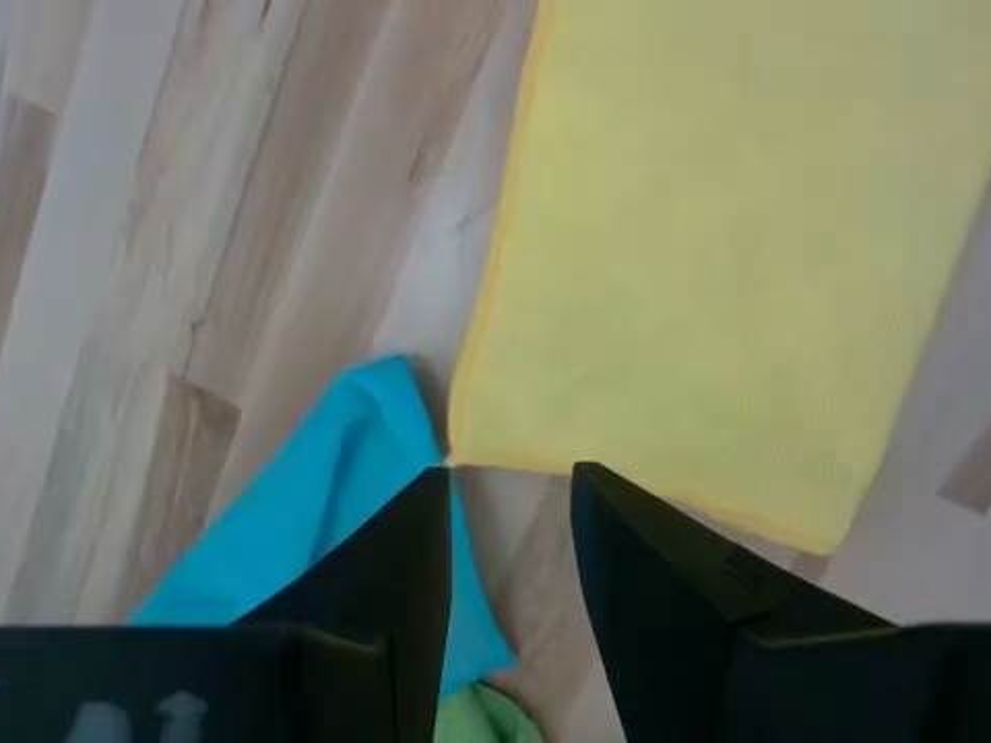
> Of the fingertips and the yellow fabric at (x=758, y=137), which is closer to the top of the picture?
The yellow fabric at (x=758, y=137) is nearer the top of the picture than the fingertips.
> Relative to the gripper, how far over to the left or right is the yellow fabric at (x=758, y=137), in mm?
95 millimetres to the right, roughly.
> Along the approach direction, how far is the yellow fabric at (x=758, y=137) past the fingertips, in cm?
It's 14.3 centimetres.
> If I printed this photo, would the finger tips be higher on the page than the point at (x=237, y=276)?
No.
